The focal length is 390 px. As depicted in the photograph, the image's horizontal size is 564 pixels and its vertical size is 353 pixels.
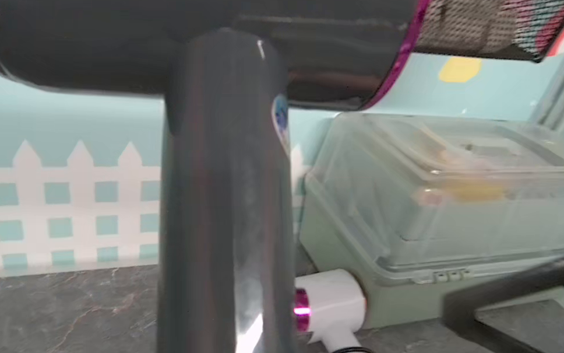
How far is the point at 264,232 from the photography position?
8.5 centimetres

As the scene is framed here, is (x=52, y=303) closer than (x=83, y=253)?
Yes

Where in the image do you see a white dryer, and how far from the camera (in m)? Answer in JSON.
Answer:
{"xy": [328, 294], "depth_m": 0.462}

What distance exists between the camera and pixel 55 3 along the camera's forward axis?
0.078 metres

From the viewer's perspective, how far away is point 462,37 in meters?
0.386

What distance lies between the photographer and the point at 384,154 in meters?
0.480

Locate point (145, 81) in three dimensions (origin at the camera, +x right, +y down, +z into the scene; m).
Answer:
(-0.034, -0.021, 0.093)

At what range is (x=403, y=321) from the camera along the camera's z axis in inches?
21.02

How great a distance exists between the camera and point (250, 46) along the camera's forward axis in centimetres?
9.2

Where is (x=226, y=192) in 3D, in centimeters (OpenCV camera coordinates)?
(-1.2, 0.3, 8.4)

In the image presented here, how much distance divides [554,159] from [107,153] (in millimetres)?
588

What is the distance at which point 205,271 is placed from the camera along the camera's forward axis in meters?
0.079

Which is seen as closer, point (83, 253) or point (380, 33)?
point (380, 33)

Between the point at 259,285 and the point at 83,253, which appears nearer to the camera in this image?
the point at 259,285

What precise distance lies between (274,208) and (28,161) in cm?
45.7

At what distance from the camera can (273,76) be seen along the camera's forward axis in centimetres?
9.5

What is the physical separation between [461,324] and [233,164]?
162 mm

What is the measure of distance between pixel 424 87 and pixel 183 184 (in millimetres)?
604
